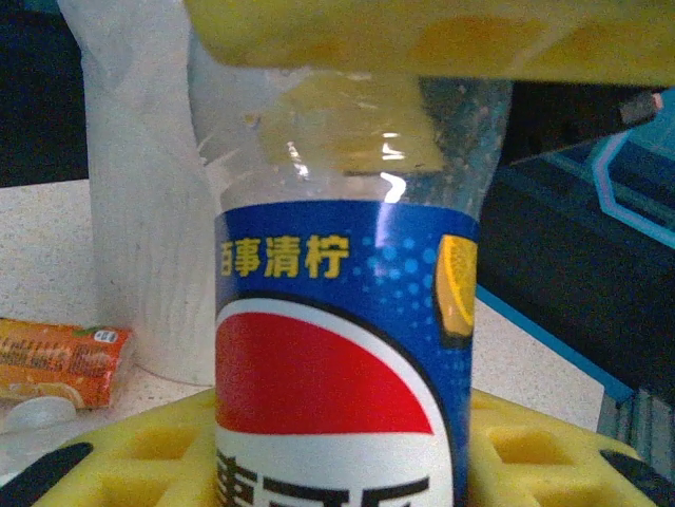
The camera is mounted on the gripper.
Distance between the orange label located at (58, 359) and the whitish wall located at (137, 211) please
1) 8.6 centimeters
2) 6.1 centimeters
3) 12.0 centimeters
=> 3)
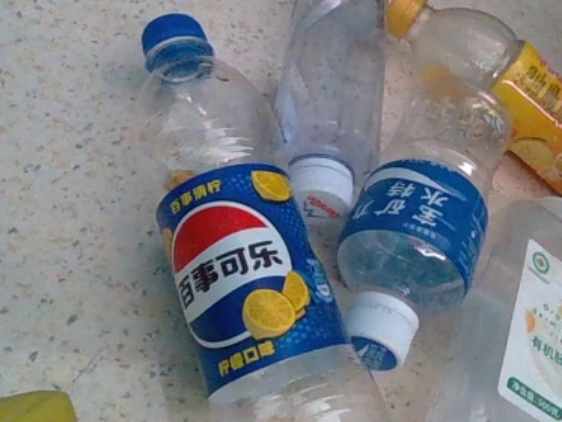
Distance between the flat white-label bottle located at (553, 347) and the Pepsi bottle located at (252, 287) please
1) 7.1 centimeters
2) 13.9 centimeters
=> 2)
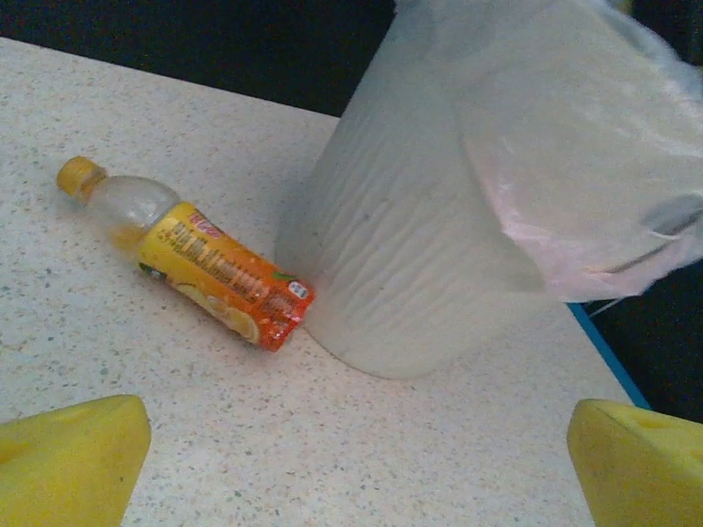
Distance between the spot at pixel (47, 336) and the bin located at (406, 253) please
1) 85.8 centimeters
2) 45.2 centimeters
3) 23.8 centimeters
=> 3)
